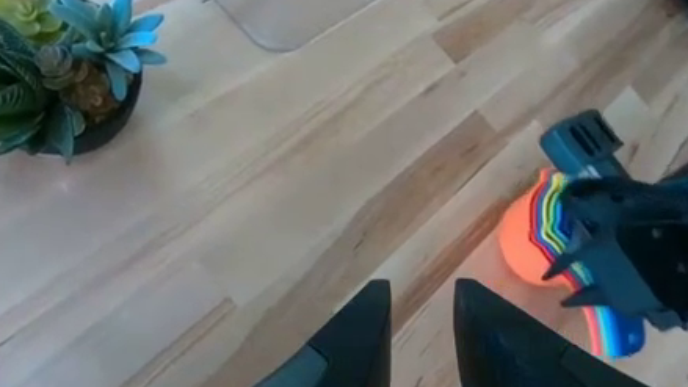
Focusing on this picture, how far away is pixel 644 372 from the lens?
0.417 metres

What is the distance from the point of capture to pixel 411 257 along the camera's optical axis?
396 mm

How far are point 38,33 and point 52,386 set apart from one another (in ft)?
0.666

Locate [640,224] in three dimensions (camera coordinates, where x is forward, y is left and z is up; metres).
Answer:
(0.247, -0.151, -0.016)

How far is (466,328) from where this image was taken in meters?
0.092

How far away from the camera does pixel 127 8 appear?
0.979ft

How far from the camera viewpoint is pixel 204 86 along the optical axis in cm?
40.0

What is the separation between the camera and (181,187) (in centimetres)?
36.6

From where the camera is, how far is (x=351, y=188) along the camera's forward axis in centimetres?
40.4

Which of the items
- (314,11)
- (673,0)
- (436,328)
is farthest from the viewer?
(673,0)

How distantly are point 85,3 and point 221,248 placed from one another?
0.167 meters

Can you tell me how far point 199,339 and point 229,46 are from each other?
0.229m

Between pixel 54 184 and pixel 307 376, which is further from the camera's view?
pixel 54 184

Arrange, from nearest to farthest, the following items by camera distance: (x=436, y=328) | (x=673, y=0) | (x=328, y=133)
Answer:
(x=436, y=328), (x=328, y=133), (x=673, y=0)

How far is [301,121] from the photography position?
41.3cm

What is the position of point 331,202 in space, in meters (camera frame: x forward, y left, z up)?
(0.394, 0.009, -0.008)

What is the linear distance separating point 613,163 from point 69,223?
1.134ft

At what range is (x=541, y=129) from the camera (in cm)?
48.6

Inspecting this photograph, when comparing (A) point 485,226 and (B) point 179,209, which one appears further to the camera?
(A) point 485,226

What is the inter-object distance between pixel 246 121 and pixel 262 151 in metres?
0.027

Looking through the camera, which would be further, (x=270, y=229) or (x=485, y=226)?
(x=485, y=226)

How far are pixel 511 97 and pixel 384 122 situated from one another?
0.142 metres

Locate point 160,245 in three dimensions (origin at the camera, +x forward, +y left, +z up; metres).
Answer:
(0.348, 0.122, -0.035)
